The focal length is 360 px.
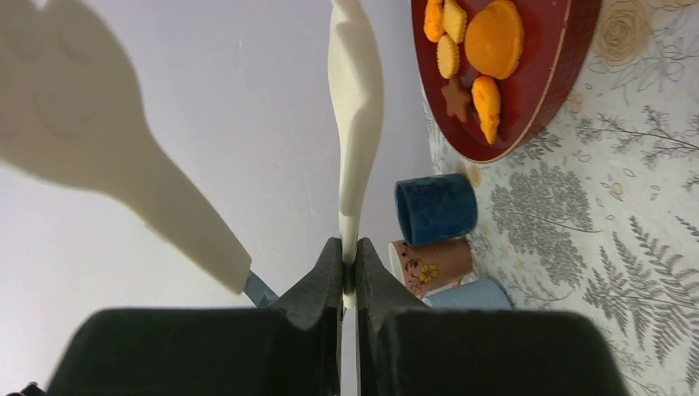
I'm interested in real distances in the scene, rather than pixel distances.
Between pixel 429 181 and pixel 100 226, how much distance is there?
21.66 inches

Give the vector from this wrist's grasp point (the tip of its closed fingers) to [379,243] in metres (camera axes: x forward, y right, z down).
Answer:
(0.505, 0.050, 0.058)

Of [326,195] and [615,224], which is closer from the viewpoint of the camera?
[615,224]

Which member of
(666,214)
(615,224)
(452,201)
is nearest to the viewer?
(666,214)

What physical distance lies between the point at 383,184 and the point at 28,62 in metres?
0.575

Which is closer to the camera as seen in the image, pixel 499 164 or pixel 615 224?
pixel 615 224

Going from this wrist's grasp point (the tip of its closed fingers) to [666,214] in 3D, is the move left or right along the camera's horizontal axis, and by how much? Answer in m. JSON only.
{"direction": "right", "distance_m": 0.173}

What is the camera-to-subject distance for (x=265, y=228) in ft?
2.068

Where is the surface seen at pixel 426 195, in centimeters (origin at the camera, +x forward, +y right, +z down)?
(43.9, 9.1, -0.9)

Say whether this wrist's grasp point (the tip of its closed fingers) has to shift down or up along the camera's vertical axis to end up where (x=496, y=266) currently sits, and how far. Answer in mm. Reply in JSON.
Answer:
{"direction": "down", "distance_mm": 58}

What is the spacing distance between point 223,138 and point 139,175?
1.736ft

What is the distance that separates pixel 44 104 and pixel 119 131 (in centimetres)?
1.7

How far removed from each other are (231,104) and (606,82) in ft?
1.727

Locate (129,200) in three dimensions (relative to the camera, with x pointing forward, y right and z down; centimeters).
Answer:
(10.2, -6.4, -0.1)

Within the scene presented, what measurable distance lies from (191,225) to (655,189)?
23.8 centimetres

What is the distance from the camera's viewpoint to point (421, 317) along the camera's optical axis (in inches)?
1.34

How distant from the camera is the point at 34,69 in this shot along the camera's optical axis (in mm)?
79

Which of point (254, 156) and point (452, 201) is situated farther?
point (254, 156)

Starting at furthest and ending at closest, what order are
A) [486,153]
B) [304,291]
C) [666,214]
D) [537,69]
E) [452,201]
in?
[452,201] → [486,153] → [537,69] → [666,214] → [304,291]

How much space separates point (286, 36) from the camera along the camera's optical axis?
23.00 inches

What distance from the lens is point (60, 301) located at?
0.614 metres

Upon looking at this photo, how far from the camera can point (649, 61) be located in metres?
0.187

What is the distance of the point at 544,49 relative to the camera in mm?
260

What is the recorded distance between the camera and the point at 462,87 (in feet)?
1.241

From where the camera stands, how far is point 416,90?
61.6cm

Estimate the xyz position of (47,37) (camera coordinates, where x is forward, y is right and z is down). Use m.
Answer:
(0.080, -0.069, -0.037)

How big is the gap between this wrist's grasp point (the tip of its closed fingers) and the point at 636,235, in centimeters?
18.7
